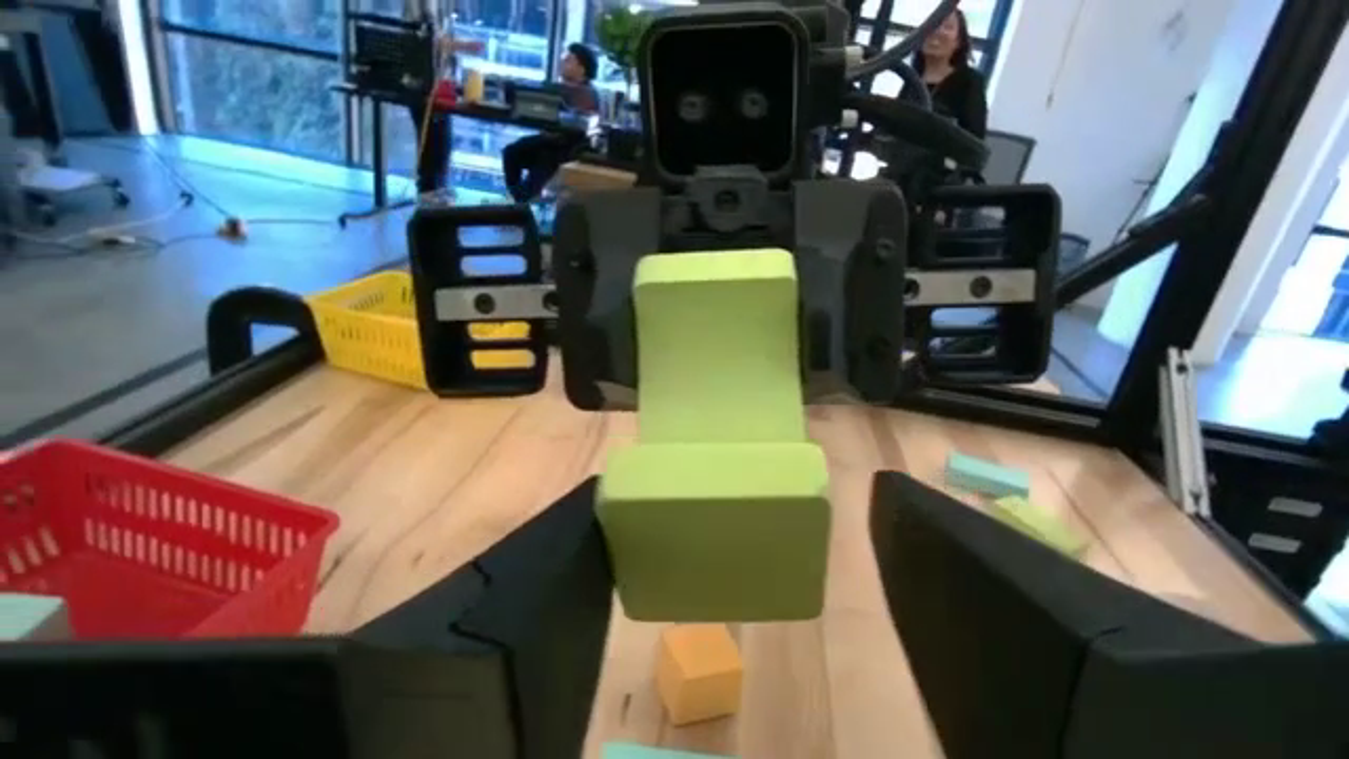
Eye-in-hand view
**Question:** In the real world, how wide is the lime green block at (713, 509) in centimetres?
**Answer:** To fit around the lime green block at (713, 509), the fingers should spread 3.0cm.

